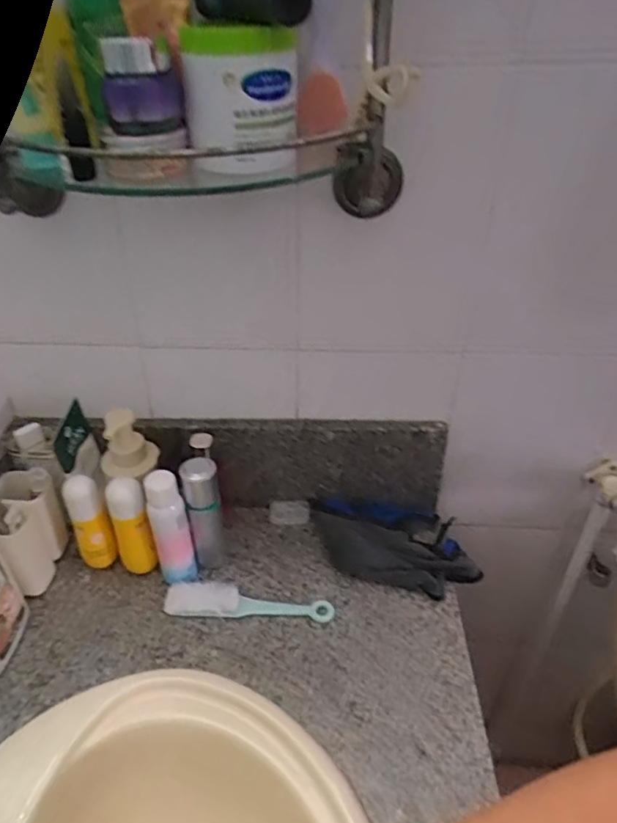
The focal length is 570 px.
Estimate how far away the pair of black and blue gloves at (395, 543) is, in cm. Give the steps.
Endpoints: (313, 526), (481, 570)
Physical size: about 23.3 cm
Size in the image = sqrt((481 - 313)^2 + (570 - 526)^2) = 174 px
Distance = focal length * physical size / size in the image = 570 * 23.3 / 174 = 76.3 cm
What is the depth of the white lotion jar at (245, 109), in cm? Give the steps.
Endpoints: (238, 25), (238, 176)
Physical size: about 11.7 cm
Size in the image = 176 - 25 = 151 px
Distance = focal length * physical size / size in the image = 570 * 11.7 / 151 = 44.2 cm
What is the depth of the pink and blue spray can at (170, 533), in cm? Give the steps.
Endpoints: (156, 469), (182, 582)
Physical size: about 14.4 cm
Size in the image = sqrt((182 - 156)^2 + (582 - 469)^2) = 116 px
Distance = focal length * physical size / size in the image = 570 * 14.4 / 116 = 70.8 cm
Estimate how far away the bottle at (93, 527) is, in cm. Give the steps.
Endpoints: (76, 474), (104, 569)
Physical size: about 12.7 cm
Size in the image = sqrt((104 - 76)^2 + (569 - 474)^2) = 99 px
Distance = focal length * physical size / size in the image = 570 * 12.7 / 99 = 73.1 cm
